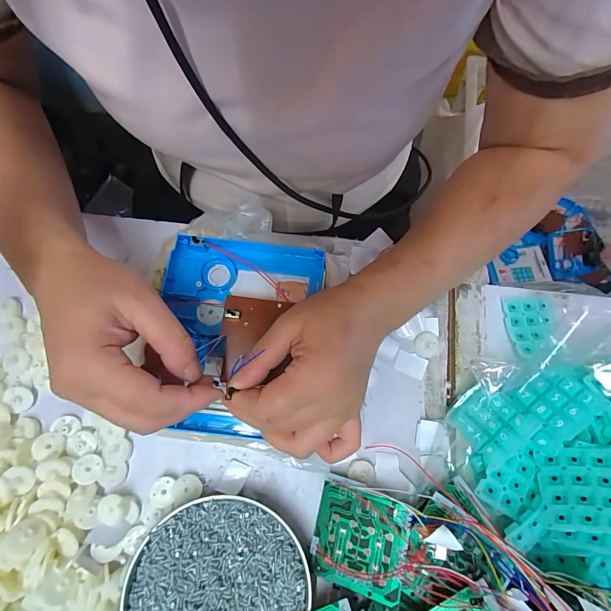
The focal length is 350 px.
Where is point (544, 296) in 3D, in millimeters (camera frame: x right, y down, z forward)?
(233, -9, 330)

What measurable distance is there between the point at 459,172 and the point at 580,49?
0.353 ft

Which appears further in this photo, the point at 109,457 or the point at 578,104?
the point at 109,457

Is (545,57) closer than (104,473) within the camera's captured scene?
Yes

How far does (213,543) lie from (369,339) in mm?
199

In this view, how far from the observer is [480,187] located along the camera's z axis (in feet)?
0.882

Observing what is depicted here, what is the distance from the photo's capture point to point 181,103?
0.232 m

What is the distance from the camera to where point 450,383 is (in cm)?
31.5

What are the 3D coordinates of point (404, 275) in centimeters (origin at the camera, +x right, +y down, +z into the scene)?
(7.1, -2.2, 24.8)

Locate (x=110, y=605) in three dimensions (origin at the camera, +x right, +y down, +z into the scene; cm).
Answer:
(-14.4, 22.1, 25.4)

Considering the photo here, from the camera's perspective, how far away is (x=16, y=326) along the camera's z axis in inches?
12.77

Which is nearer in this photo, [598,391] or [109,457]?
[598,391]

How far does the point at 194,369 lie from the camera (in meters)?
0.223

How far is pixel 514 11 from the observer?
0.665 feet

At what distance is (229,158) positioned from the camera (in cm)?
27.1

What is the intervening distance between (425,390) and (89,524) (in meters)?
0.303

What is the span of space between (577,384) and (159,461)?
0.347 meters

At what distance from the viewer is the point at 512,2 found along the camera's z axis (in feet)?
0.656

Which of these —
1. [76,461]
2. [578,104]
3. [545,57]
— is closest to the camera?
[545,57]

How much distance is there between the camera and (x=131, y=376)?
0.623 ft

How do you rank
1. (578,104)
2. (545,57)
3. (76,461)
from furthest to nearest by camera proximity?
1. (76,461)
2. (578,104)
3. (545,57)

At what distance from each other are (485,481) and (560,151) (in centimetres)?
25.9

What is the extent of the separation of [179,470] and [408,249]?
0.264 metres
